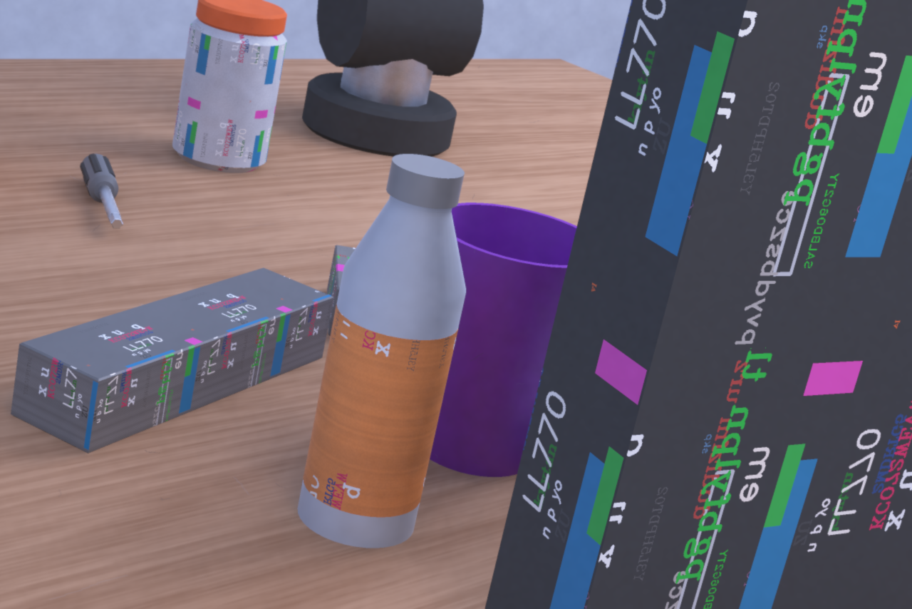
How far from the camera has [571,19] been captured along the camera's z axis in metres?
3.506

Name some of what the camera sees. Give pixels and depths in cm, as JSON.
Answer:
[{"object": "jar", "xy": [230, 85], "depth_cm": 113.3}, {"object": "bottle", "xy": [387, 363], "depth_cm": 67.5}]

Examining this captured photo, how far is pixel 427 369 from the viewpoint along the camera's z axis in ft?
2.236

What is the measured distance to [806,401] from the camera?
59.8cm

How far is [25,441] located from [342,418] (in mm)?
150

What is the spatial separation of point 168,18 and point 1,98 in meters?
2.172

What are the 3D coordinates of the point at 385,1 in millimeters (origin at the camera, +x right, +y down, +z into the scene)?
(-53, -228, 1247)

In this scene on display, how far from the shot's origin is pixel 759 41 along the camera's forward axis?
1.697 feet

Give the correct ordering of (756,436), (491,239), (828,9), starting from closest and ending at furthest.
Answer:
(828,9) → (756,436) → (491,239)

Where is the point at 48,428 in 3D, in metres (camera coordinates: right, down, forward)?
(-0.182, 0.055, 0.742)

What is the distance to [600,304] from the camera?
572mm

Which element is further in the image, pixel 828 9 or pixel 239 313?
pixel 239 313

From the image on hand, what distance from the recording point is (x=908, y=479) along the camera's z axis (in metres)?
0.649

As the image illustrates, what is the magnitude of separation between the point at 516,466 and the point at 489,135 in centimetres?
65.3

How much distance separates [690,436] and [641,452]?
21mm

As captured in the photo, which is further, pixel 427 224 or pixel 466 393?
pixel 466 393

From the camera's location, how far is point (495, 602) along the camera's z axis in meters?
0.629

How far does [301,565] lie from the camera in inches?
26.79
